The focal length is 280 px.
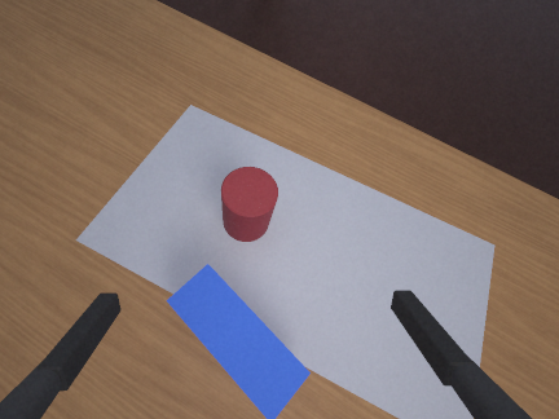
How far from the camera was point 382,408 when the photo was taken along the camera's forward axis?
0.258 meters

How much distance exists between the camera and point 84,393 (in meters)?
0.223

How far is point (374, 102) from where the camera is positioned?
58.69 inches

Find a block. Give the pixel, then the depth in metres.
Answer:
[240,342], 0.215 metres

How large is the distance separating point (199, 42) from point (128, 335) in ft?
1.370

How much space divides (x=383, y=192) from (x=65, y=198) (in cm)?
37.2

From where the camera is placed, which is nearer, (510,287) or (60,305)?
(60,305)

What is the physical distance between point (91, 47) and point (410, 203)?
1.619 feet

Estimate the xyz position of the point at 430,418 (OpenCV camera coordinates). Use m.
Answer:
(0.136, 0.190, 0.262)

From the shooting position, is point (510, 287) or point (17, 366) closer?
point (17, 366)

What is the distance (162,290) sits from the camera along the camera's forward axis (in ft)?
0.880

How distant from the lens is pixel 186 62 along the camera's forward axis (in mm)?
405

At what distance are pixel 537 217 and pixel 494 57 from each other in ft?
6.448

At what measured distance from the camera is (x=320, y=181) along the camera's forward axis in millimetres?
352

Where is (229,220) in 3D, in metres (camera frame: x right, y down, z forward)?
(-0.048, 0.010, 0.263)

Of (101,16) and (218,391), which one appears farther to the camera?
(101,16)

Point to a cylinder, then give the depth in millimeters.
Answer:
(247, 202), 244 millimeters

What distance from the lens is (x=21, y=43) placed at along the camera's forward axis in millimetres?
373

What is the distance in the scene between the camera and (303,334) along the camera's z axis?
27.3cm
